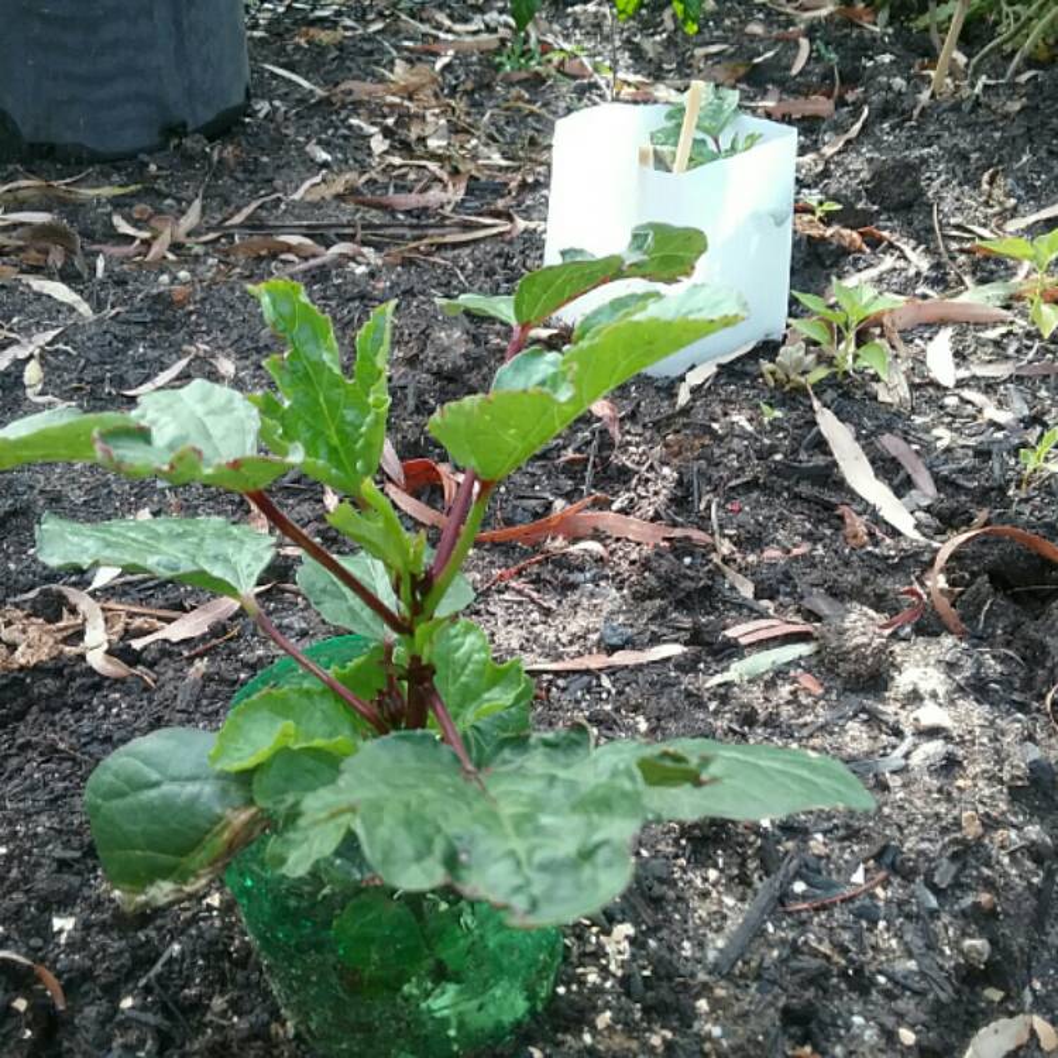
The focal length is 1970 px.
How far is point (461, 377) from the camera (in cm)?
100.5
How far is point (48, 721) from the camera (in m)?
0.79
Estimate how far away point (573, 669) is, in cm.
82.2
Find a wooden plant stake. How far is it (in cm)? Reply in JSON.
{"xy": [689, 126], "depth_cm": 100.4}
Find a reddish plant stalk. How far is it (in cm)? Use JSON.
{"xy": [326, 560], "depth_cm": 60.8}
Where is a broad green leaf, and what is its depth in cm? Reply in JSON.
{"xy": [490, 830], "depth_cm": 53.3}
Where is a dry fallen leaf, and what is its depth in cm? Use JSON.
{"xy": [608, 660], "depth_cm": 82.5}
